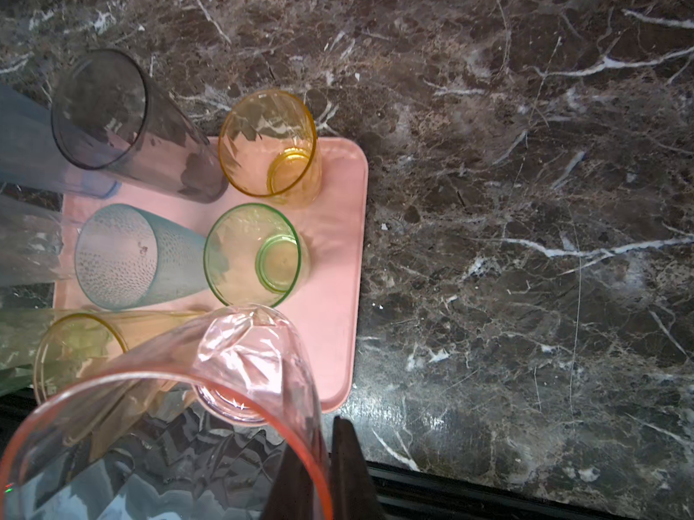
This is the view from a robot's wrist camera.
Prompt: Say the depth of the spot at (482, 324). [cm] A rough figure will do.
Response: roughly 30 cm

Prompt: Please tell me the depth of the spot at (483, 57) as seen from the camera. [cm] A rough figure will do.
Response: roughly 32 cm

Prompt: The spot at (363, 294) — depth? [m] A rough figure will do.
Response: roughly 0.31 m

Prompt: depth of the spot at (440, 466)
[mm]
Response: roughly 296 mm

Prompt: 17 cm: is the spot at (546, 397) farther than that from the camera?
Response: yes

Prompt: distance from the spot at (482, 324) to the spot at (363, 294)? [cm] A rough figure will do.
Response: roughly 12 cm

